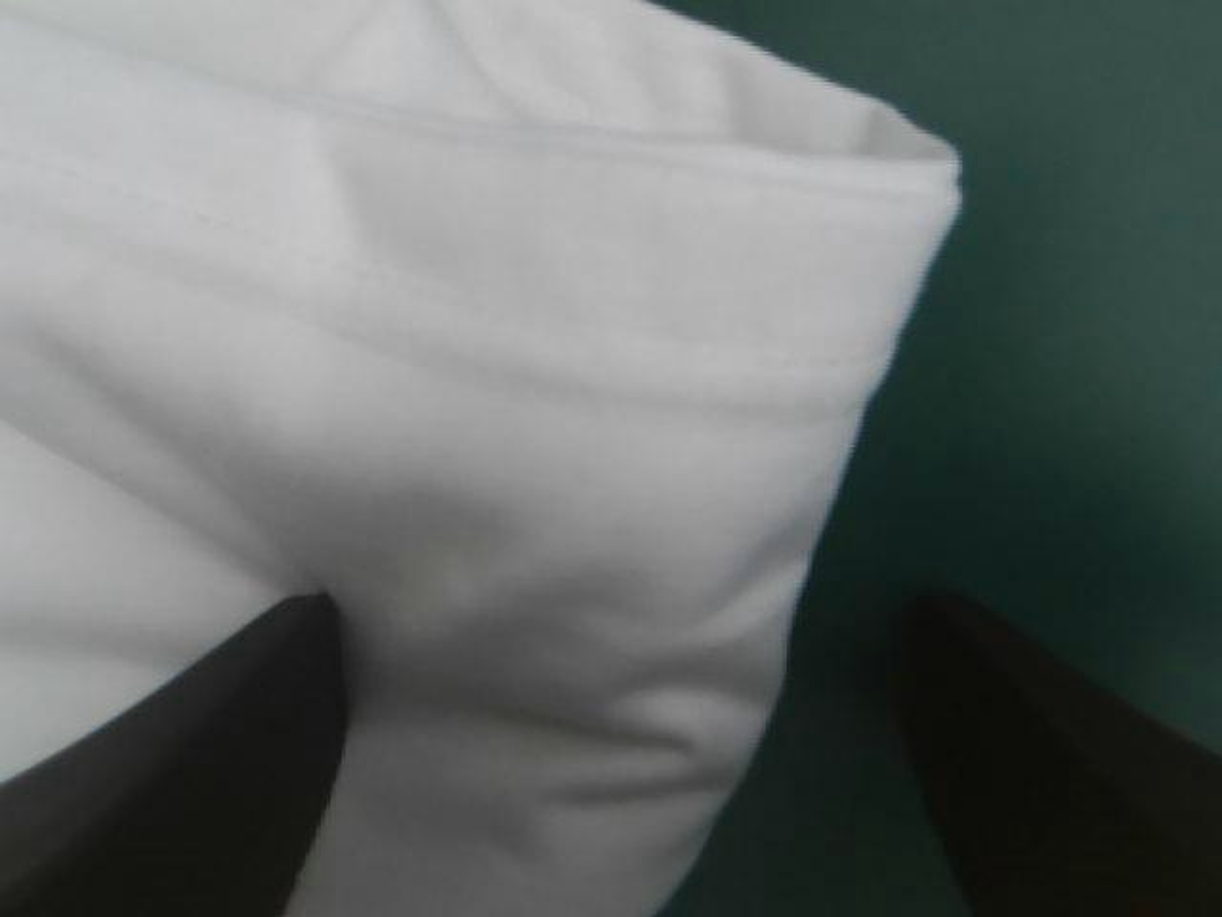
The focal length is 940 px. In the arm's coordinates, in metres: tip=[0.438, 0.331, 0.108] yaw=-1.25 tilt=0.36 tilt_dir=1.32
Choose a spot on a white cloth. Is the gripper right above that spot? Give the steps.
White cloth: at (478, 319)
Where the gripper would land: (619, 662)
Offset right in the picture ≈ -0.014 m
Offset up in the picture ≈ 0.045 m
Picture right, in the arm's axes = (cos(yaw), sin(yaw)) = (cos(-1.25), sin(-1.25)) = (0.315, -0.949)
Picture up, in the arm's axes = (-sin(yaw), cos(yaw)) = (0.949, 0.315)
Move = offset right * picture right + offset up * picture up = -0.014 * (0.315, -0.949) + 0.045 * (0.949, 0.315) = (0.038, 0.027) m
Goal = tip + move = (0.438, 0.331) + (0.038, 0.027) = (0.476, 0.358) m
Length of the move = sqrt(0.038^2 + 0.027^2) = 0.047 m
Lined up (within 0.02 m)? 0.047 >= 0.02, so no
